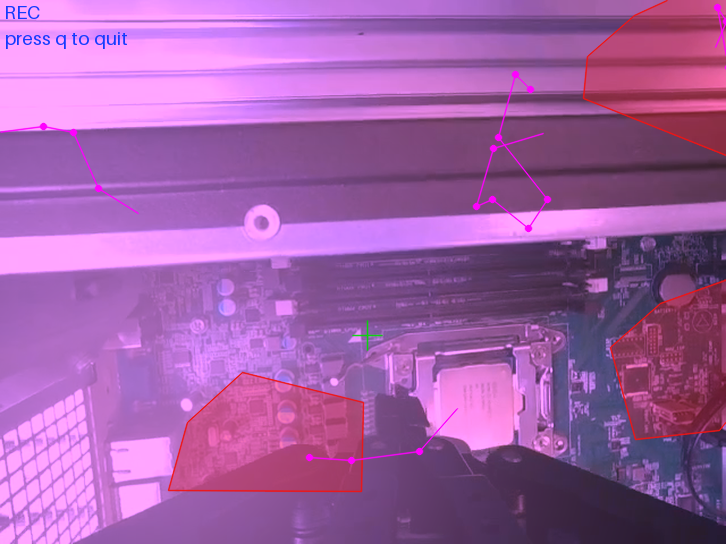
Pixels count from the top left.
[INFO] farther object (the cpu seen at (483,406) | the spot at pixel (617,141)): The cpu seen at (483,406)
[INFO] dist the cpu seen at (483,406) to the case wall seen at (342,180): 183 mm
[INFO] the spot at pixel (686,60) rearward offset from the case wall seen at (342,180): 184 mm
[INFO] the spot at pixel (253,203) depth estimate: 62 mm
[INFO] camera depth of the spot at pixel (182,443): 198 mm
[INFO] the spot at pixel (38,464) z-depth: 140 mm
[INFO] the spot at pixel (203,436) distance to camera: 211 mm
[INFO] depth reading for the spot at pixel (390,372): 214 mm
